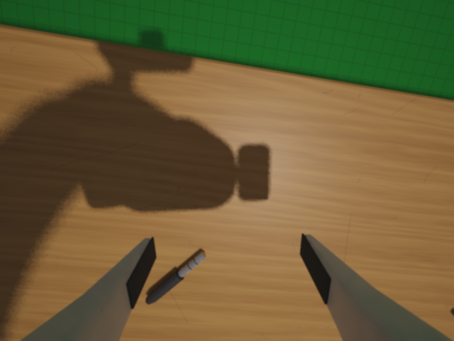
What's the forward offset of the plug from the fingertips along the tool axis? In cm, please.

4.1 centimeters.

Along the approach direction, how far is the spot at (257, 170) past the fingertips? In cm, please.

5.7 centimeters.

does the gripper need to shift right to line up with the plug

No.

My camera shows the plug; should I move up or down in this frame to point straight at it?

Down.

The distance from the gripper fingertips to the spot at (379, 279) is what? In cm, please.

18.3 centimeters.

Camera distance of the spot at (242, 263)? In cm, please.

19.6 centimeters.

